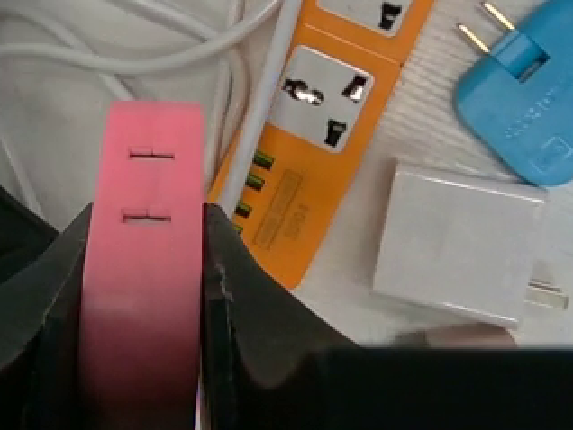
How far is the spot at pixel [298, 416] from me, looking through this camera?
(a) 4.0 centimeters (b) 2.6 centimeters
a

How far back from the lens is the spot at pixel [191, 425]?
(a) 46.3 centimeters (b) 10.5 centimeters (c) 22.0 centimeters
b

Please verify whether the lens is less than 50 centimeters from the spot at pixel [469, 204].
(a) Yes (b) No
a

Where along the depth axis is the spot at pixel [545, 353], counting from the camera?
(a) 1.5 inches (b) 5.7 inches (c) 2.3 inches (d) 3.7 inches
a

